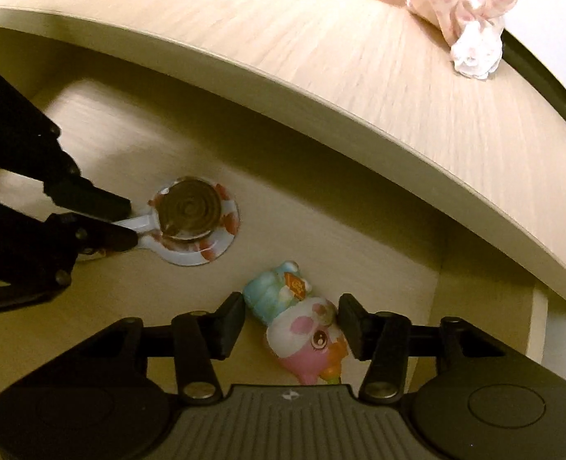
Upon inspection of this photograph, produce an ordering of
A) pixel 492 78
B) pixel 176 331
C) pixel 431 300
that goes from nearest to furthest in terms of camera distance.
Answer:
pixel 176 331, pixel 492 78, pixel 431 300

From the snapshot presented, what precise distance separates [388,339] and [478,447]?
4.4cm

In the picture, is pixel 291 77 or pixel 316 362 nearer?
pixel 291 77

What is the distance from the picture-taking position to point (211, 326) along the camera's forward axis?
0.10 meters

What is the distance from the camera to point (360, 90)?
92 millimetres

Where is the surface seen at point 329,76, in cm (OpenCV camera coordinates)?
(1.5, -5.0, 9.1)

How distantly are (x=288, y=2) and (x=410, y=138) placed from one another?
0.253 ft

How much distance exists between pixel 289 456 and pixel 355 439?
12mm

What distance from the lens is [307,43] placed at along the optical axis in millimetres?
95

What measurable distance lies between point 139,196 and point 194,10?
125mm

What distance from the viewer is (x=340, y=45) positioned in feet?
0.32

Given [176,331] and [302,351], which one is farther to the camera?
[302,351]

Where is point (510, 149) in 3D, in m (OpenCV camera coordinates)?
(0.097, -0.035, 0.103)

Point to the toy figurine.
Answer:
(303, 328)

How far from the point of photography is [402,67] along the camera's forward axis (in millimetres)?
102

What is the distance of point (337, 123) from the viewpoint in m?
0.09

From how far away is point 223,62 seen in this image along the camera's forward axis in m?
0.09

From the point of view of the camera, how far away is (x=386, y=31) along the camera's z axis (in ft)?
0.36
